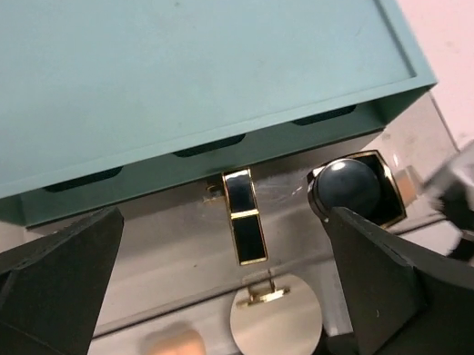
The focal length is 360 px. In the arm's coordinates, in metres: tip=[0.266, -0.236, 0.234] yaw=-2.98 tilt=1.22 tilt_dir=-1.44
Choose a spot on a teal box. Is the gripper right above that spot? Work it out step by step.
Teal box: pixel (101, 64)
Where the gripper would land: (222, 265)
Error right in the image ≈ -0.087 m
Error up in the image ≈ 0.119 m
Image right, in the arm's axes = (cos(yaw), sin(yaw)) = (cos(-2.98), sin(-2.98)) = (-0.987, -0.161)
Image up, in the arm's axes = (-sin(yaw), cos(yaw)) = (0.161, -0.987)
Move = error right · image right + error up · image up = -0.087 · (-0.987, -0.161) + 0.119 · (0.161, -0.987) = (0.105, -0.103) m
New position = tip + move = (0.266, -0.236) + (0.105, -0.103) = (0.371, -0.339) m
Length of the move = √(0.105² + (-0.103)²) = 0.147 m
Lined up (within 0.02 m)? 0.147 ≥ 0.02, so no
